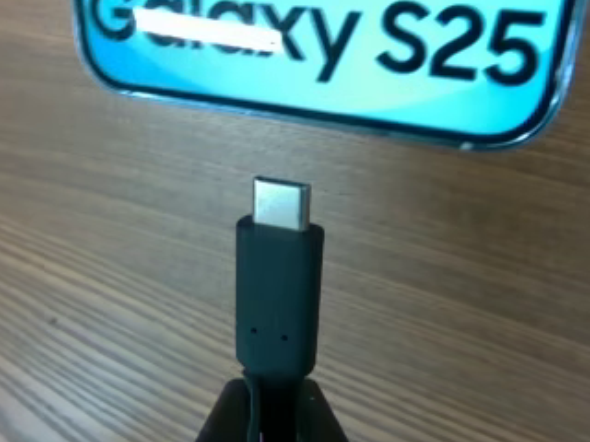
<question>Quick one: depth of pixel 251,407?
[1] 47 millimeters
[2] 82 millimeters
[3] 143 millimeters
[4] 27 millimeters</question>
<answer>[2]</answer>
<question>Quick one: depth of pixel 436,382?
[1] 1099 millimeters
[2] 283 millimeters
[3] 2164 millimeters
[4] 558 millimeters</question>
<answer>[2]</answer>
<question>Quick one: depth of pixel 544,231?
[1] 128 millimeters
[2] 268 millimeters</question>
<answer>[2]</answer>
<question>Quick one: depth of pixel 524,238?
[1] 146 millimeters
[2] 271 millimeters
[3] 501 millimeters
[4] 926 millimeters</question>
<answer>[2]</answer>
<question>Quick one: depth of pixel 128,148?
[1] 202 millimeters
[2] 114 millimeters
[3] 64 millimeters
[4] 361 millimeters</question>
<answer>[4]</answer>
